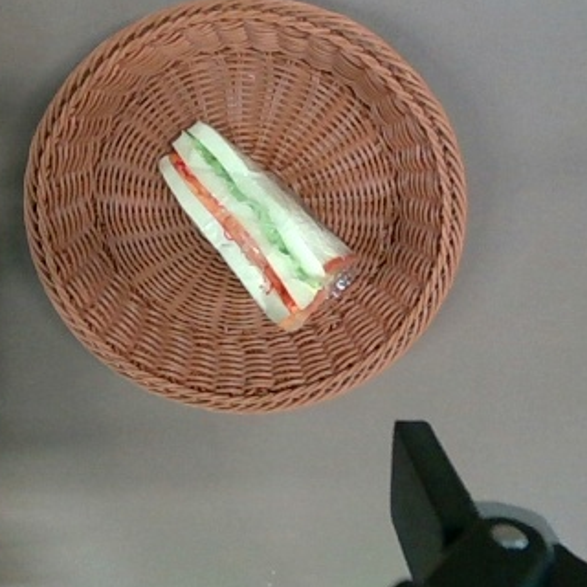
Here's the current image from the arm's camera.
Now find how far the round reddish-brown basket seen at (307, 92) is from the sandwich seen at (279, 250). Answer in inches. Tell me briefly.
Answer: Estimated: 4.9 inches.
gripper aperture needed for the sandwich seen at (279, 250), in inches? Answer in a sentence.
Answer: That'd be about 2.3 inches.
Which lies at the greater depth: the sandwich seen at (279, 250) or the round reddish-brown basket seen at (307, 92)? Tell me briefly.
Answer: Farther: the round reddish-brown basket
